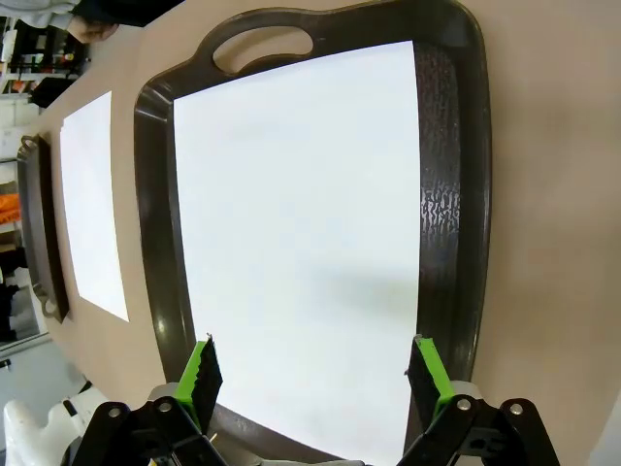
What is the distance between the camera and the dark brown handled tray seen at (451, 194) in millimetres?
172mm.
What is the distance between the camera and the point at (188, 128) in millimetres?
273mm.
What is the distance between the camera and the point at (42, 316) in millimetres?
3404mm.
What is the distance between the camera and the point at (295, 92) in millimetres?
211mm.
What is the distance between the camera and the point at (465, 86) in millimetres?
152mm.
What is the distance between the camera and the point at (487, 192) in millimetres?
143mm.
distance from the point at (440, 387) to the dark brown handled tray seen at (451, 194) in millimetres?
107mm.
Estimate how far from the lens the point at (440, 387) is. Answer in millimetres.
99mm.
